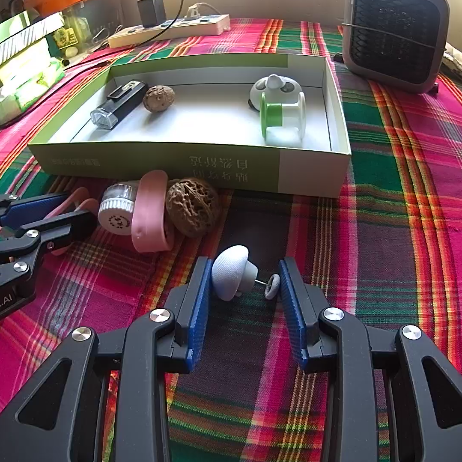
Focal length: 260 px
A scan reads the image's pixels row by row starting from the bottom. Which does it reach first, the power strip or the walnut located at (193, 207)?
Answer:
the walnut
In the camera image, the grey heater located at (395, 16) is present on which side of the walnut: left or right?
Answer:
right
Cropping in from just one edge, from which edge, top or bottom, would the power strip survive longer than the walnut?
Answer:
bottom
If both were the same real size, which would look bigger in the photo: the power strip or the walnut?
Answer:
the walnut
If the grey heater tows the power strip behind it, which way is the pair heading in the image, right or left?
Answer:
right
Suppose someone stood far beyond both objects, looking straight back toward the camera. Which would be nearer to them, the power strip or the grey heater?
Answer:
the power strip
